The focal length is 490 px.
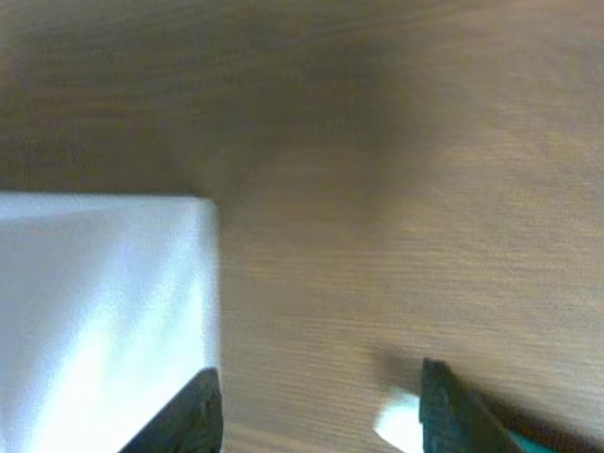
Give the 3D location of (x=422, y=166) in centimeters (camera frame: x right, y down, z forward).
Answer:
(3.9, -2.0, 15.8)

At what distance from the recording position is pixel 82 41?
0.742ft

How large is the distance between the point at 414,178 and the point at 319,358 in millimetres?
76

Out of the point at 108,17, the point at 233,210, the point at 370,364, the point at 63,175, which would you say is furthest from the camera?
the point at 63,175

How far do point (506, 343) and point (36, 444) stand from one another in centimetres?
14.1

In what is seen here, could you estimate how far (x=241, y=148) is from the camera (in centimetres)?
19.1

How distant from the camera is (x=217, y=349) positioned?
0.21 metres

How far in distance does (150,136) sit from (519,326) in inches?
6.43

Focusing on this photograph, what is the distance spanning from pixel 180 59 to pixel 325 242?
3.89 inches

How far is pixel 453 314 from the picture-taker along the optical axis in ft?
0.52

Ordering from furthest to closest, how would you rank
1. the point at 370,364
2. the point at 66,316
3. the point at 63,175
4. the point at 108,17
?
the point at 63,175 > the point at 108,17 > the point at 370,364 > the point at 66,316

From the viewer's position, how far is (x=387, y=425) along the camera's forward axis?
0.570 feet

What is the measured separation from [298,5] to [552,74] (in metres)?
0.09

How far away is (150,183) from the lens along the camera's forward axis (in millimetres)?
214

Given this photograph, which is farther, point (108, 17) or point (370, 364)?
point (108, 17)

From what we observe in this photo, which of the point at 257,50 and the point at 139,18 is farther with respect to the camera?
the point at 139,18

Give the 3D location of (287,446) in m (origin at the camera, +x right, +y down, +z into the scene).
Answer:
(-0.006, 0.088, 0.195)

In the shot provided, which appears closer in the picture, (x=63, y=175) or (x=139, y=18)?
(x=139, y=18)

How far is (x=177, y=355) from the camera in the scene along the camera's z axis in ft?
0.61

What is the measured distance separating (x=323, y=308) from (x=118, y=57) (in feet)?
0.47

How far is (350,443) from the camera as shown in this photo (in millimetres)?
181

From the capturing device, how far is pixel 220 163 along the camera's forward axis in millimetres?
196

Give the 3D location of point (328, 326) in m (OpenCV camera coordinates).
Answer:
(0.010, 0.037, 0.181)
